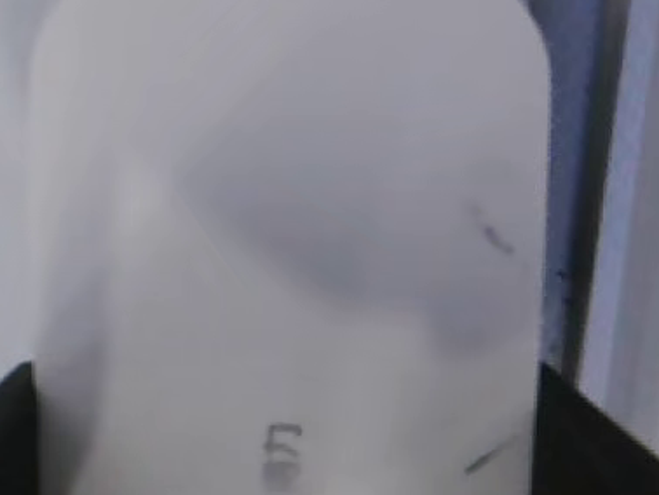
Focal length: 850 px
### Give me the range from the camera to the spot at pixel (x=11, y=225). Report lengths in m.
0.133 metres

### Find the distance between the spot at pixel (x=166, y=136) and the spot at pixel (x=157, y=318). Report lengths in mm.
22 millimetres

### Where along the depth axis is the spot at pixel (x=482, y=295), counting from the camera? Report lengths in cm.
10.2 centimetres

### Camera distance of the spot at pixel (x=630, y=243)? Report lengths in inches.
5.6 inches

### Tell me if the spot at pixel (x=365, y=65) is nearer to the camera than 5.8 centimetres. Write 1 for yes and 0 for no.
0

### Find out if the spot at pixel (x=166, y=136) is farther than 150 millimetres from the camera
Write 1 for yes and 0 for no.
0

